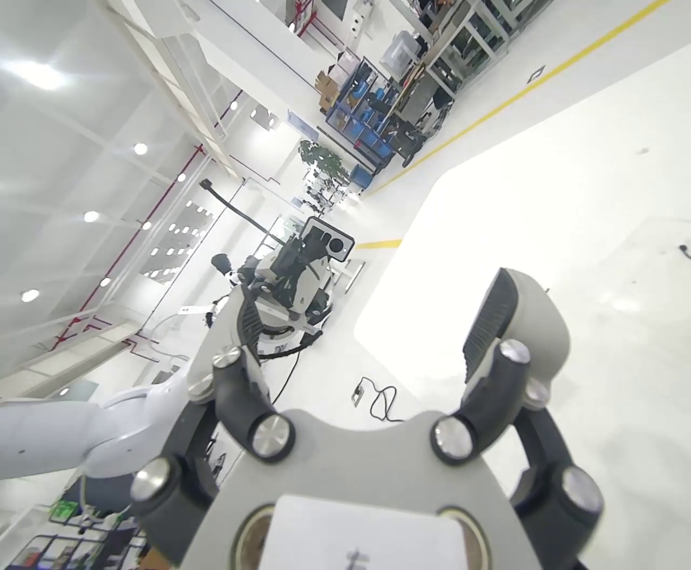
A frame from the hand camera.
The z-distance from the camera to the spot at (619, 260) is 0.252 m.
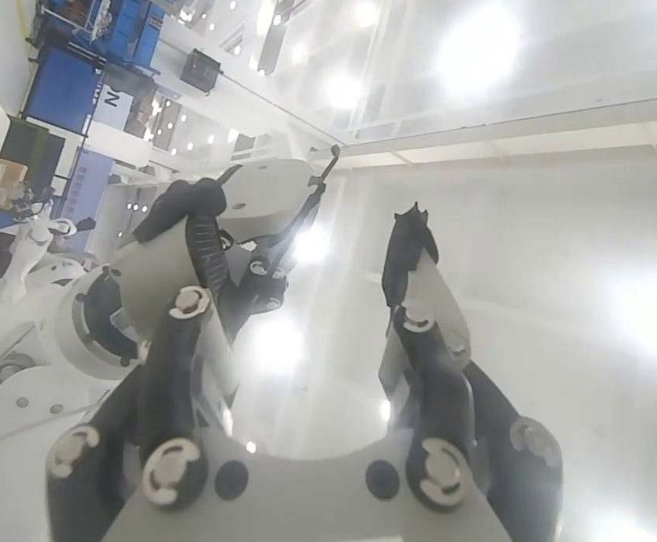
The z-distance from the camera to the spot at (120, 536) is 0.057 m.
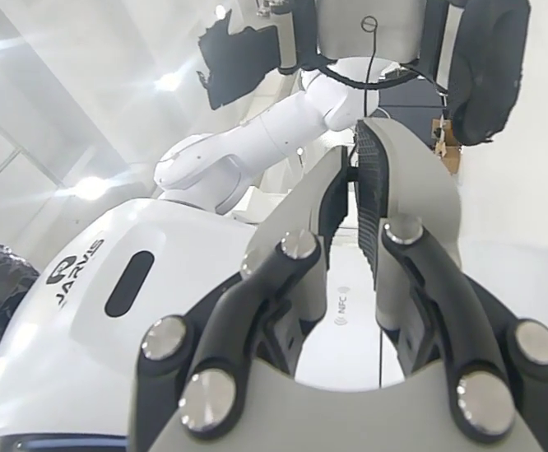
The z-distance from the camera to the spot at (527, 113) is 2.070 m.
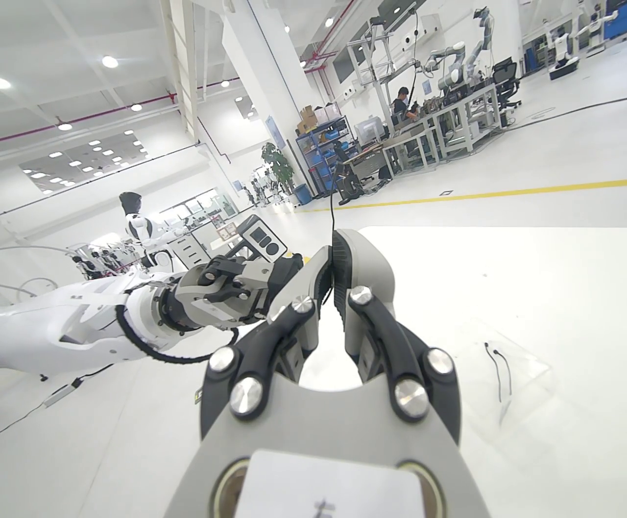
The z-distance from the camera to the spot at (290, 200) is 5.837 m.
